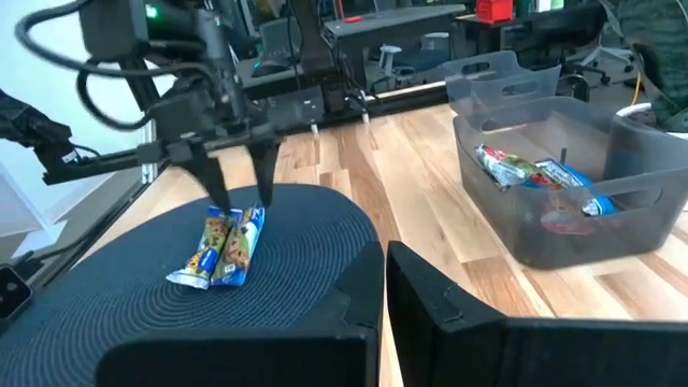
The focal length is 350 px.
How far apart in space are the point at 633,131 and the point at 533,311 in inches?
7.77

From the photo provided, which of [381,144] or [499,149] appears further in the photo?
[381,144]

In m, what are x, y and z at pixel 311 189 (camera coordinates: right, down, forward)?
(-0.054, -0.006, 0.487)

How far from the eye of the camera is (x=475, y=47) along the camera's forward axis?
2619 millimetres

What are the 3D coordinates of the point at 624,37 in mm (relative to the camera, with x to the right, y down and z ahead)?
(239, -137, 301)

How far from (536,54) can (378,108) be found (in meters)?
3.169

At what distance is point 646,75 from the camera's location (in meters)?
0.307

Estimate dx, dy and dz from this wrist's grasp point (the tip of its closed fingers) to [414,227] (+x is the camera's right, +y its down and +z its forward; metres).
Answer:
(0.059, 0.017, 0.265)

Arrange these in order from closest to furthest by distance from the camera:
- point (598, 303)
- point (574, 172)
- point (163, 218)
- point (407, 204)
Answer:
point (598, 303) < point (574, 172) < point (407, 204) < point (163, 218)

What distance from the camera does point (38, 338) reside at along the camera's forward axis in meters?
0.316

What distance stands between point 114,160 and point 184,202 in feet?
1.104

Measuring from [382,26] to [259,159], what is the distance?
86.4 cm

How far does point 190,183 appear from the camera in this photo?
60.3 cm

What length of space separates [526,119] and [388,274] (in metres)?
0.403

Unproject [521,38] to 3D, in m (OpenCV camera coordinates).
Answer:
(1.545, -1.400, 3.103)

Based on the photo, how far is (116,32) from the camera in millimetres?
275

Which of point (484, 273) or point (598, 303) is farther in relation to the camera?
point (484, 273)

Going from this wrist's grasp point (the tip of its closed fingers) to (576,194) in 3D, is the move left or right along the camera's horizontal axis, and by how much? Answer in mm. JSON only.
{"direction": "right", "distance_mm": 155}

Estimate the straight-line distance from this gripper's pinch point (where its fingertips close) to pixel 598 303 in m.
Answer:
0.230

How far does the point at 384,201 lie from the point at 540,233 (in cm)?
19.2

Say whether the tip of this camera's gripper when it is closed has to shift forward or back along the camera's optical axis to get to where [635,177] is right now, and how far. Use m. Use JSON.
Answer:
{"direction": "forward", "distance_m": 0.136}

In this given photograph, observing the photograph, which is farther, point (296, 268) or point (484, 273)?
point (296, 268)

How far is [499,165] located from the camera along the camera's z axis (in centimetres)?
38.0

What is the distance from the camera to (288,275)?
33.4 centimetres

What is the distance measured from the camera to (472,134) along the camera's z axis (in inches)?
16.81

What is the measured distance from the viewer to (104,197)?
614 mm

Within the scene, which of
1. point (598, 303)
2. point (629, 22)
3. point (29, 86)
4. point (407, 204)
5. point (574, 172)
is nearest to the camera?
point (598, 303)
